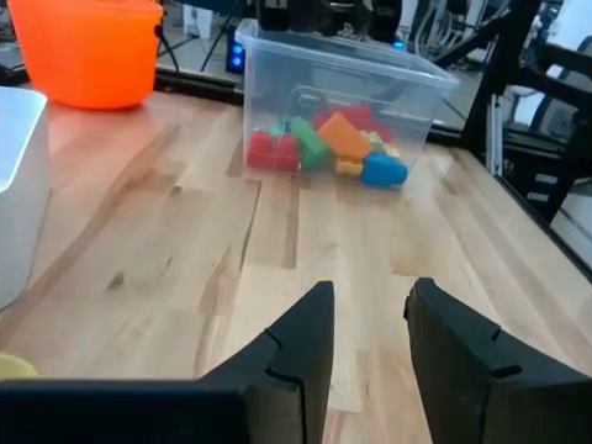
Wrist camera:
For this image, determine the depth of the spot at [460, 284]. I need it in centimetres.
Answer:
about 35.9 centimetres
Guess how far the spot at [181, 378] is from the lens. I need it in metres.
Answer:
about 0.237 metres
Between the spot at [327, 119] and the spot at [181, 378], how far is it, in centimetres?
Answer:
about 32.3 centimetres
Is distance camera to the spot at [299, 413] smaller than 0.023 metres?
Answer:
no
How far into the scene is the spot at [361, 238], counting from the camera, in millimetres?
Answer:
about 400 millimetres
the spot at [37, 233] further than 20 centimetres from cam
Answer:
yes
